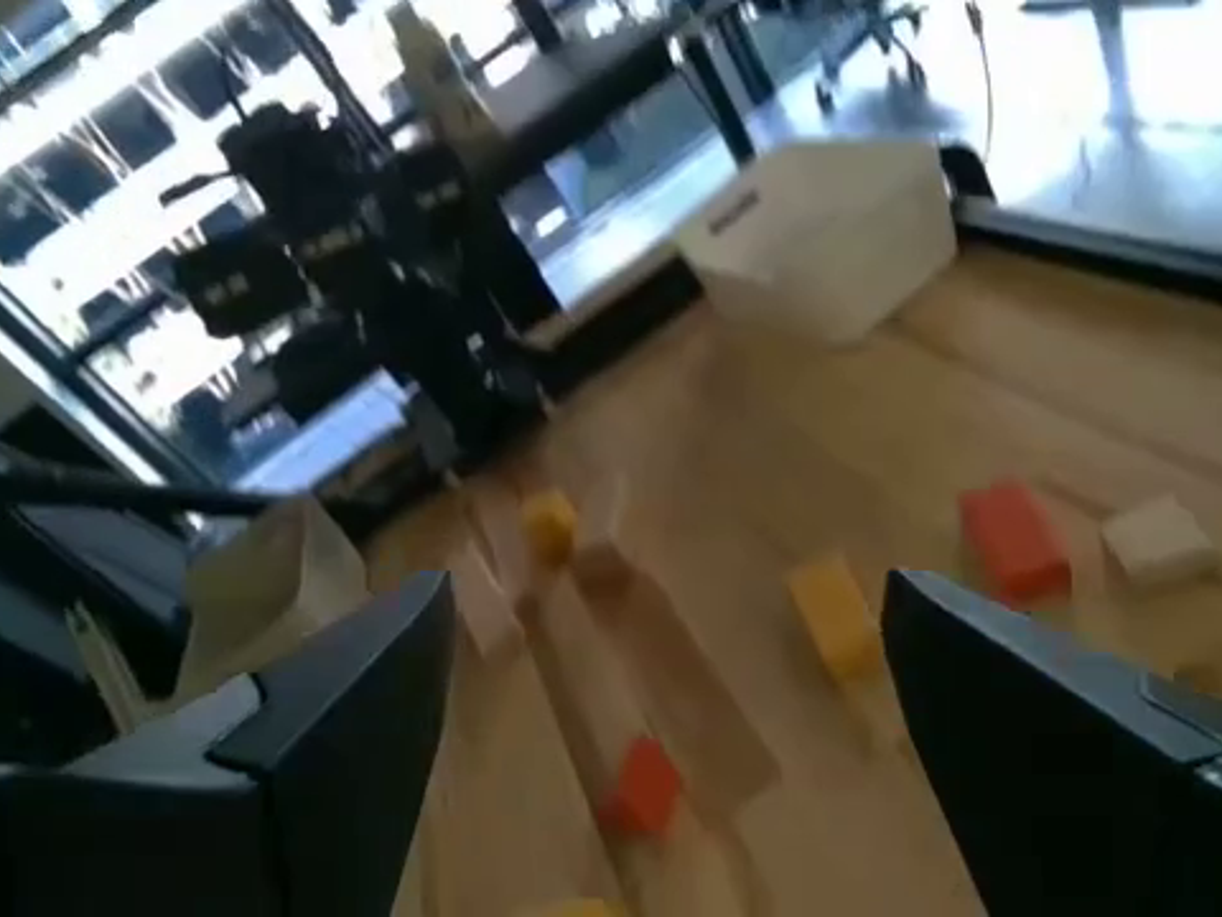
grip width for the red block at (1004, 520) ... 32 mm
the red block at (1004, 520) depth value ... 374 mm
